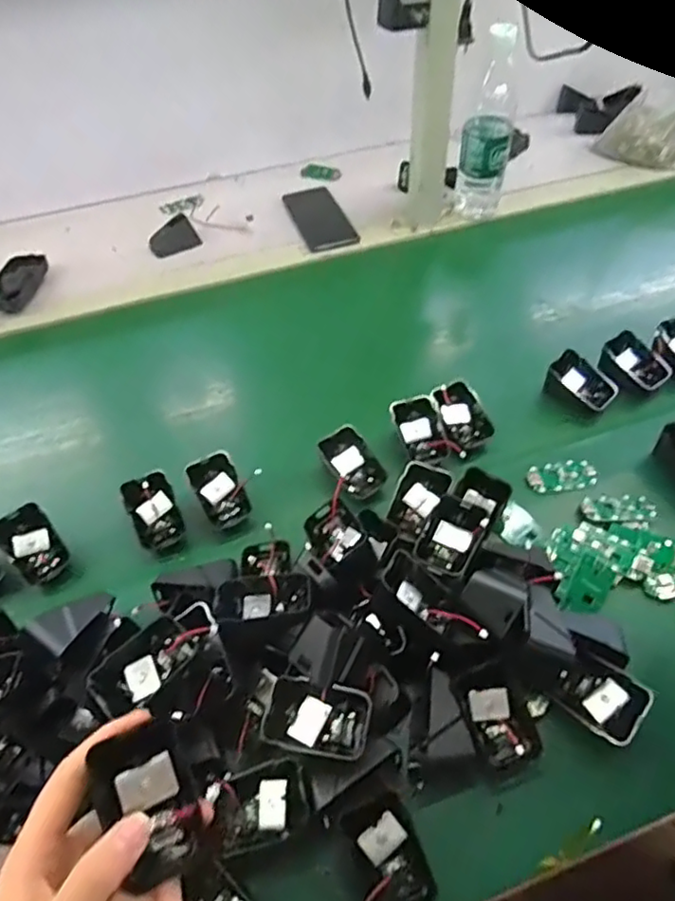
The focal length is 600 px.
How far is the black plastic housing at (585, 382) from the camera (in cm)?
63.2
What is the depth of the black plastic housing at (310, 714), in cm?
40.7
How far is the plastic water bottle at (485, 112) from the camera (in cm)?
78.3
